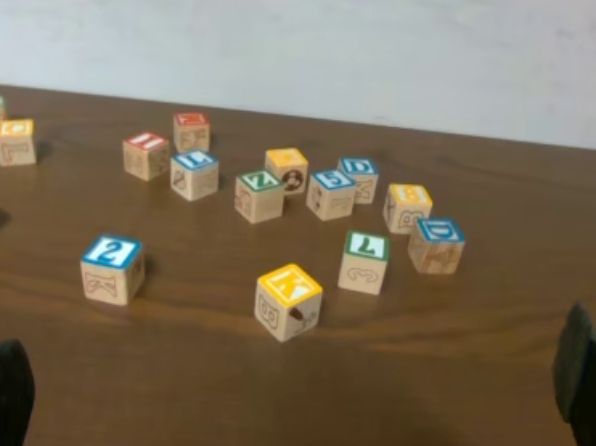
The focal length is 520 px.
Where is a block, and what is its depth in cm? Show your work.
Position in the image: (288, 292)
Edges: (256, 316), (320, 287)
Apparent size = √((320 − 256)² + (316 − 287)²) = 70 px
True size ≈ 4.6 cm
Depth = focal length × true size ÷ apparent size = 520 × 4.6 ÷ 70 = 34.2 cm
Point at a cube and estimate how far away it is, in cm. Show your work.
Position in the image: (113, 259)
Edges: (112, 236), (112, 302)
Apparent size = 302 − 236 = 66 px
True size ≈ 4.2 cm
Depth = focal length × true size ÷ apparent size = 520 × 4.2 ÷ 66 = 33.1 cm
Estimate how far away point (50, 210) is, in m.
0.411
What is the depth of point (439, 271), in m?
0.394
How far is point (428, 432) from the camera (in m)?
0.277
